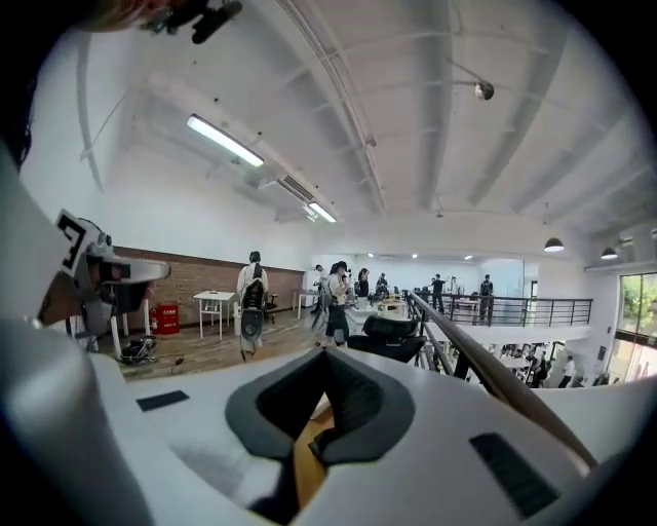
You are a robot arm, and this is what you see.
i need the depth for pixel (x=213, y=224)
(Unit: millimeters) The depth is 2570 mm.
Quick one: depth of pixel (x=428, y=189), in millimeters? The depth is 3029 mm.
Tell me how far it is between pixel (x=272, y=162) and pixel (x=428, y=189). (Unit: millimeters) Around 3328 mm.
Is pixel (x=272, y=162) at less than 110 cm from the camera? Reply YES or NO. NO
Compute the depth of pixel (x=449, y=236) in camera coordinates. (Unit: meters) Pixel (x=449, y=236) sits about 3.454 m away.
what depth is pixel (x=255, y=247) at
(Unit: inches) Approximately 138.9 in.
